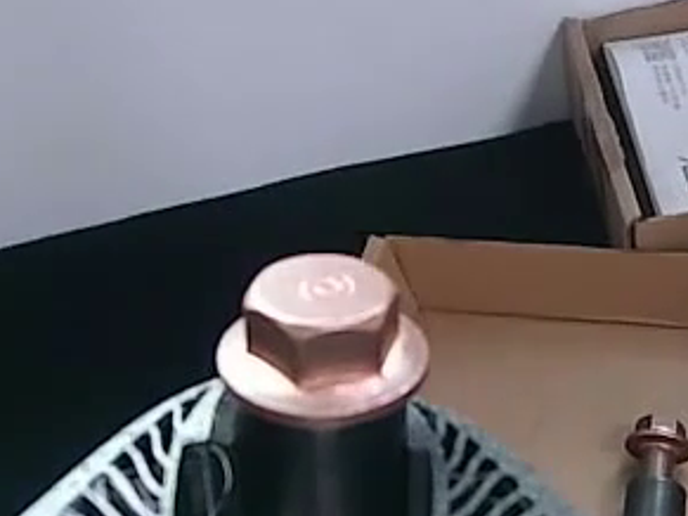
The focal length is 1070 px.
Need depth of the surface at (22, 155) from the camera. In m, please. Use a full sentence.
The camera is separated from the surface at (22, 155) by 0.444 metres.

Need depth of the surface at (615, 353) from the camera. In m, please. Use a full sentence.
The camera is separated from the surface at (615, 353) by 0.365 metres.

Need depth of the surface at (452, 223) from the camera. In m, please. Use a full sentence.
The camera is separated from the surface at (452, 223) by 0.432 metres.

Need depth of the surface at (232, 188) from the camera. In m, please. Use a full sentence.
The camera is separated from the surface at (232, 188) by 0.467 metres.

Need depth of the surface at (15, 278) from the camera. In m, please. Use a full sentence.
The camera is separated from the surface at (15, 278) by 0.475 metres.

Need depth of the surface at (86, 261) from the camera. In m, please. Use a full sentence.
The camera is separated from the surface at (86, 261) by 0.470 metres.

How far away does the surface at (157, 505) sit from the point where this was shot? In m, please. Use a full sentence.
The estimated depth of the surface at (157, 505) from the camera is 0.102 metres.

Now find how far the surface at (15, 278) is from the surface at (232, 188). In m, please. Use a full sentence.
Going straight from the surface at (232, 188) to the surface at (15, 278) covers 0.104 metres.

